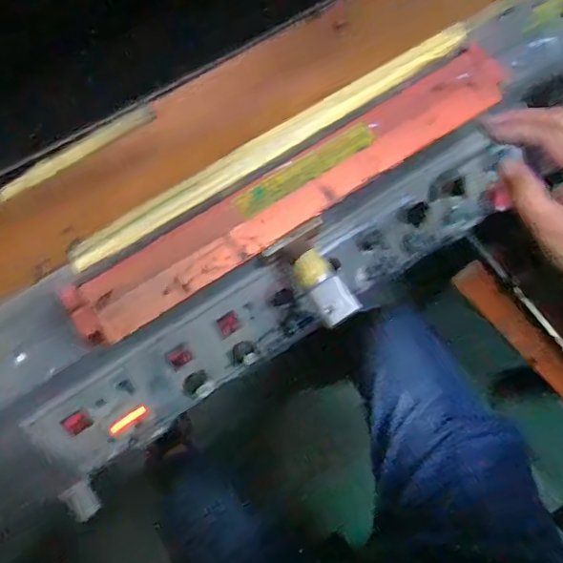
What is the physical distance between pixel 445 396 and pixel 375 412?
3.51 inches

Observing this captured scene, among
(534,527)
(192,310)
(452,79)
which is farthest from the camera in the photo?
(534,527)

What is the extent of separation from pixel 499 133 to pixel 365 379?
1.322 ft

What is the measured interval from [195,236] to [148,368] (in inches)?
7.91

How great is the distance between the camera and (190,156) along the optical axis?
1.640ft

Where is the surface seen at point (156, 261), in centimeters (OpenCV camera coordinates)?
(-9.2, -1.5, 40.5)

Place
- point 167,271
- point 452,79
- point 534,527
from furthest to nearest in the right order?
point 534,527 > point 452,79 > point 167,271

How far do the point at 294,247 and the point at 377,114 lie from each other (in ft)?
0.503

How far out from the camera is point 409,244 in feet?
2.077

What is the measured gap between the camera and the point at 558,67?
0.600 m

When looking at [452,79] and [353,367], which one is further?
[353,367]

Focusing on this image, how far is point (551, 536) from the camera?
1.953ft

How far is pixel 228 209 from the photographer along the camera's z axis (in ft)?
1.368

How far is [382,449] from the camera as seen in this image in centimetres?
69.6

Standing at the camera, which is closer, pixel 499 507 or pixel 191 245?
pixel 191 245

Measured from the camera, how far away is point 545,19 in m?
0.574

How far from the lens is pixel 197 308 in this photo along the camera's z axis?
21.55 inches

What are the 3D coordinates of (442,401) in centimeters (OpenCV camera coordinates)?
(19.9, 14.8, 67.7)

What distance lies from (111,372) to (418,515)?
40.7 centimetres

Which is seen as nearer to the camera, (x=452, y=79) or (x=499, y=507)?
(x=452, y=79)

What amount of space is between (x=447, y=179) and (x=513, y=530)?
398 mm

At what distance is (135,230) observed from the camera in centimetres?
40.3

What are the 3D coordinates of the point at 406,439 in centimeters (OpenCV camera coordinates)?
(15.7, 19.7, 68.4)
